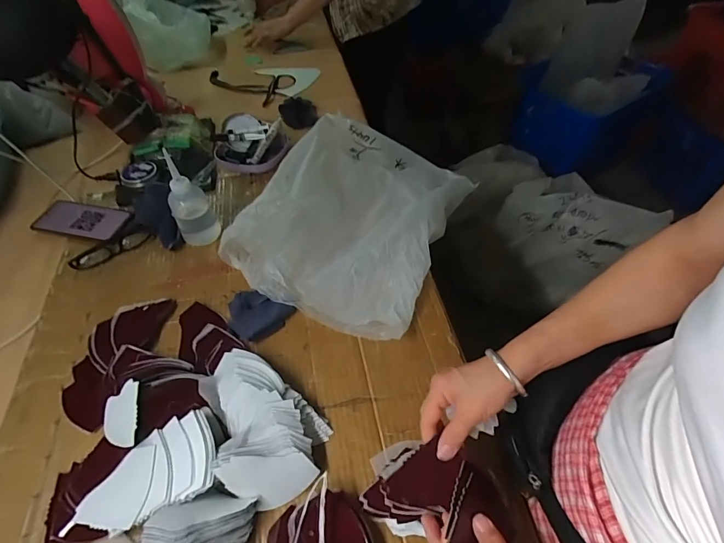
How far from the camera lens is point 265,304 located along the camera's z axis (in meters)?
0.59

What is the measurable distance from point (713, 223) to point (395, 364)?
36.7 cm

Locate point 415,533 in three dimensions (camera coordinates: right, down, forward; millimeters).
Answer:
(57, 278, 414)

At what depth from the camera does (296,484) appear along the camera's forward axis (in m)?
0.44

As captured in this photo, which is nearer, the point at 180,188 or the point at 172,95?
the point at 180,188

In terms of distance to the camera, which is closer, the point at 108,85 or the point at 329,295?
the point at 329,295

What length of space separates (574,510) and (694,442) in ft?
0.51

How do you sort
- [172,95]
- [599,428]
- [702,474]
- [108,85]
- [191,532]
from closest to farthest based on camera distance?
1. [702,474]
2. [599,428]
3. [191,532]
4. [108,85]
5. [172,95]

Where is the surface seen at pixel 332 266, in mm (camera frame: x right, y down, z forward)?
(-47, -7, 624)

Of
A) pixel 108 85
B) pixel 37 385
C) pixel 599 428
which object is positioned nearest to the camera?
pixel 599 428

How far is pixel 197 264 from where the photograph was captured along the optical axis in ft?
2.17

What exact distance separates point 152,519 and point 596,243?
1400 millimetres

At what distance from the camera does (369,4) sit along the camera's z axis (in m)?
1.20

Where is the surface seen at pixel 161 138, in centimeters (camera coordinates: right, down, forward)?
(-40.4, -26.9, 78.8)

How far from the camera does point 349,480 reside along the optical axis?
0.45m

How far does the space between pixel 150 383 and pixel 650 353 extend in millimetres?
530

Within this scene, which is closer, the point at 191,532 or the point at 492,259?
the point at 191,532

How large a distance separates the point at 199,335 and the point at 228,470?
0.21 metres

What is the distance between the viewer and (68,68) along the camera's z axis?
685mm

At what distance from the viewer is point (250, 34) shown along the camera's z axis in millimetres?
1200

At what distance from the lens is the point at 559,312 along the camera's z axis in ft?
1.28

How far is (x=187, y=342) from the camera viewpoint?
551 mm

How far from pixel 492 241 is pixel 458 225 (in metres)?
0.16
